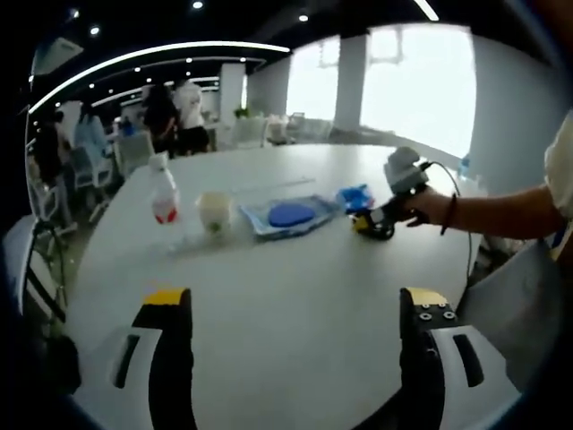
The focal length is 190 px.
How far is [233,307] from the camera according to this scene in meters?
0.220

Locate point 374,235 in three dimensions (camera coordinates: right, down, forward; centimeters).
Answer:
(17.2, 5.2, 37.8)

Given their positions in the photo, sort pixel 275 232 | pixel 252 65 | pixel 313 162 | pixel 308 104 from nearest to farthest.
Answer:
pixel 275 232 < pixel 313 162 < pixel 308 104 < pixel 252 65

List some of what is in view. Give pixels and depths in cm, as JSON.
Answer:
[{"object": "bottle", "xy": [162, 190], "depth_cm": 24.6}, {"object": "cup", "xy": [214, 213], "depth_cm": 29.1}]

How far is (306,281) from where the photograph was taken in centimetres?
27.2

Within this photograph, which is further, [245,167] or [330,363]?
[245,167]

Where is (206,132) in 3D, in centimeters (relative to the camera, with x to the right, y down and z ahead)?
(-122.2, -109.1, 228.8)

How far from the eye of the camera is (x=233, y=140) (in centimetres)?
204.4

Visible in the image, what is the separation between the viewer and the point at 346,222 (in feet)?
1.396

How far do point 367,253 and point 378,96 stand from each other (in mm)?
2741

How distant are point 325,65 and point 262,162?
3.338 m

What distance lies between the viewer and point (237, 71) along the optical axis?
4.299 metres

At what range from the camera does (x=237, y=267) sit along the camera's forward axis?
11.28 inches

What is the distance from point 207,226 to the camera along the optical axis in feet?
1.002

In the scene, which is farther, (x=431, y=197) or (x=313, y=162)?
(x=313, y=162)

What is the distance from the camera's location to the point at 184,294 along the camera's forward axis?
8.9 centimetres

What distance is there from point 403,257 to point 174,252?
43.7 centimetres

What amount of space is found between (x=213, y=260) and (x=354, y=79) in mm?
3227
